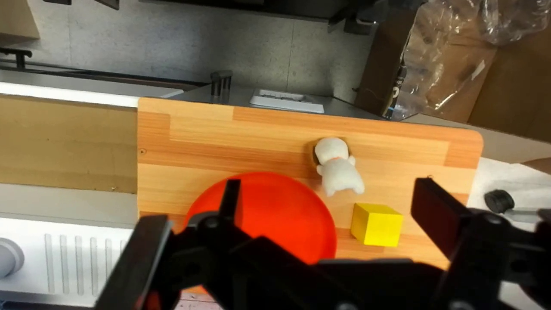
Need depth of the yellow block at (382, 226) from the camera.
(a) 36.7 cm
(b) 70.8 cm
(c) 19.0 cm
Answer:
a
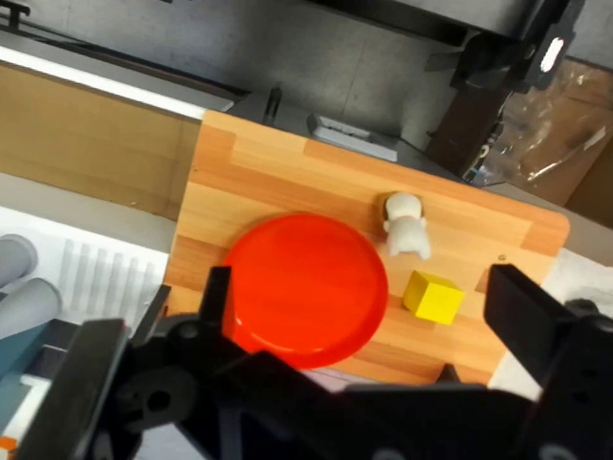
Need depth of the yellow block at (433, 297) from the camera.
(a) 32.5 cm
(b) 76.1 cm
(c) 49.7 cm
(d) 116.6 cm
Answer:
c
